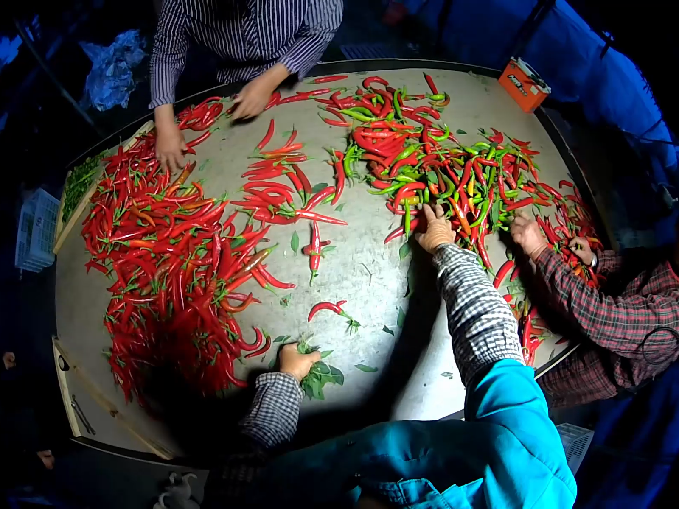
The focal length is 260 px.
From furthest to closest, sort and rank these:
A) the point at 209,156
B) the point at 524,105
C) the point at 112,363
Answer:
the point at 524,105 → the point at 209,156 → the point at 112,363

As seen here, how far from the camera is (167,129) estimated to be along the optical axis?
53.7 cm

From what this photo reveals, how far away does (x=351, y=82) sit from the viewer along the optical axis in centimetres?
79.4

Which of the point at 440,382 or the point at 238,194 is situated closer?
the point at 440,382

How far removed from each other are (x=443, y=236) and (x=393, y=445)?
1.373 ft

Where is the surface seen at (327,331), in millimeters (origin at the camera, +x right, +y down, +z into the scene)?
(-27, 173, 574)

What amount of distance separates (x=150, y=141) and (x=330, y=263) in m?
0.740

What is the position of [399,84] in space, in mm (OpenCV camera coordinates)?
(228, -624, 796)

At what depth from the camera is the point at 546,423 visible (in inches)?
5.98

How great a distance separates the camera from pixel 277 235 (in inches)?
24.54

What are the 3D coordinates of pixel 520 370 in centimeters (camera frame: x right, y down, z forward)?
(20.9, 13.1, 22.3)

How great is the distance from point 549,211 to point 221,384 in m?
1.105

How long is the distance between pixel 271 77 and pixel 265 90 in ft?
0.137

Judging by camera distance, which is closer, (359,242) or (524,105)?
(359,242)

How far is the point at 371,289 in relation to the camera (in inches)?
23.68

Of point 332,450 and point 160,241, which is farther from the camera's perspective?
point 160,241

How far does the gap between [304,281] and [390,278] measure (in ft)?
0.666

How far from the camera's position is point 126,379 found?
1.531ft

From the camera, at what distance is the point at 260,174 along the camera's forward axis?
2.194 ft

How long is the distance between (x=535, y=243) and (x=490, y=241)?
151 millimetres

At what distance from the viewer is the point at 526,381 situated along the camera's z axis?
21.0 centimetres

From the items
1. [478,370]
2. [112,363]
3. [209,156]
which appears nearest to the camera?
[478,370]

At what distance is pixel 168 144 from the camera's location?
56.1 cm
